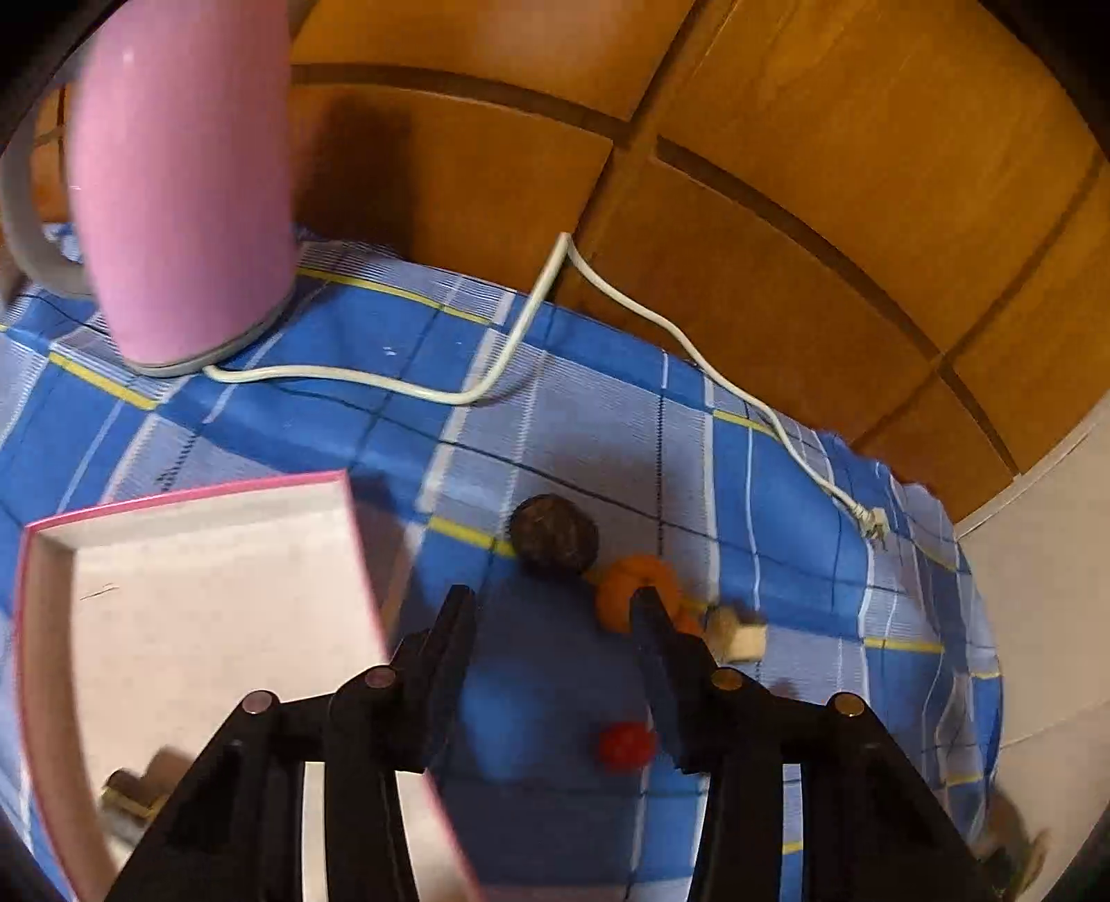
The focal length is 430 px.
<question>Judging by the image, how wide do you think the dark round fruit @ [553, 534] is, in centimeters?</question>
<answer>Approximately 4.6 cm.</answer>
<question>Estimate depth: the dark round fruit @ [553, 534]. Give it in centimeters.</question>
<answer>Approximately 19.7 cm.</answer>
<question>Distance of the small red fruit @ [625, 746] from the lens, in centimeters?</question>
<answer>Approximately 15.7 cm.</answer>
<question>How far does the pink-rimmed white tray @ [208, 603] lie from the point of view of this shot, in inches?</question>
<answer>Approximately 5.3 in.</answer>
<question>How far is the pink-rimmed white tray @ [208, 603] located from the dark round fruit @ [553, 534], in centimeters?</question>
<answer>Approximately 16.5 cm.</answer>
